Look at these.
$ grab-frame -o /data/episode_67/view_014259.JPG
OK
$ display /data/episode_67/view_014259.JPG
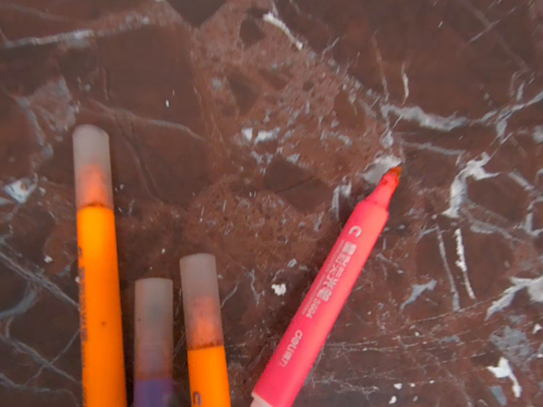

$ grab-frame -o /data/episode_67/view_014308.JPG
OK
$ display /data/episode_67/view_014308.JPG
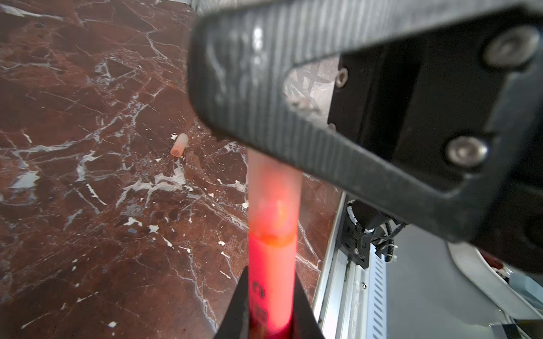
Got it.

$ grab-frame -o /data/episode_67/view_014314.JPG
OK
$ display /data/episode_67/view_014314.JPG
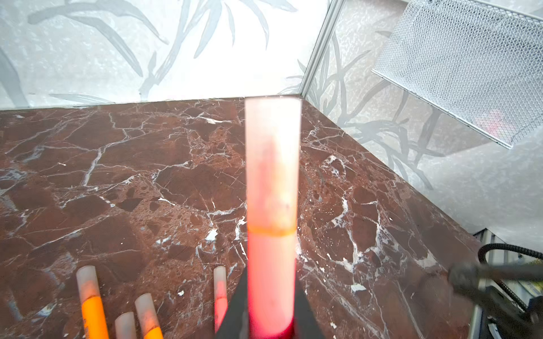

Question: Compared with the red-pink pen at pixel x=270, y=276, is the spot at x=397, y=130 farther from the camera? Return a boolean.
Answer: true

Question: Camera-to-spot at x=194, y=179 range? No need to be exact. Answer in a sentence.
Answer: The camera sees the spot at x=194, y=179 at a depth of 35 cm.

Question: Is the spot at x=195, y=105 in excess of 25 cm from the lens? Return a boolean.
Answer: true

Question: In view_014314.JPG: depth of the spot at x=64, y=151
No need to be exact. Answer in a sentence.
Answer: Along the camera's viewing axis, the spot at x=64, y=151 is 31 cm out.

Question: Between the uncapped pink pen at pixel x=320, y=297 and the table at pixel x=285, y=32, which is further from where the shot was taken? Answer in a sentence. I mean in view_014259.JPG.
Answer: Comparing the table at pixel x=285, y=32 with the uncapped pink pen at pixel x=320, y=297, the object at greater depth is the table.

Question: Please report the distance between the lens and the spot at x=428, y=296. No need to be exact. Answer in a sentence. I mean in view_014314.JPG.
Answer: The estimated depth of the spot at x=428, y=296 from the camera is 33 cm.

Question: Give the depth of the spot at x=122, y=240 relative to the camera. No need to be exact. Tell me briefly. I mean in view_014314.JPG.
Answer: The spot at x=122, y=240 sits 25 cm from the camera.

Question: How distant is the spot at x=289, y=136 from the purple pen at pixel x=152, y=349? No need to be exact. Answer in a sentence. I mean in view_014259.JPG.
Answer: A straight line from the purple pen at pixel x=152, y=349 to the spot at x=289, y=136 would be 11 cm long.

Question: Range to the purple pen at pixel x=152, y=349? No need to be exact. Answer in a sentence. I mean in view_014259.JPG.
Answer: The camera is separated from the purple pen at pixel x=152, y=349 by 14 cm.

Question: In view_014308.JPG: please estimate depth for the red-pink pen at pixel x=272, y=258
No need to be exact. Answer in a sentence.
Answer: The camera depth at the red-pink pen at pixel x=272, y=258 is 6 cm.

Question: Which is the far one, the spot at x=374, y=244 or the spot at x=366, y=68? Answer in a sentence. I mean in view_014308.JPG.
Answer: Of the pair the spot at x=374, y=244 and the spot at x=366, y=68, the one farther out is the spot at x=374, y=244.

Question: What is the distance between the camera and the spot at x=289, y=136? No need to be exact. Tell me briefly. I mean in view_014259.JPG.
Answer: The camera depth at the spot at x=289, y=136 is 19 cm.

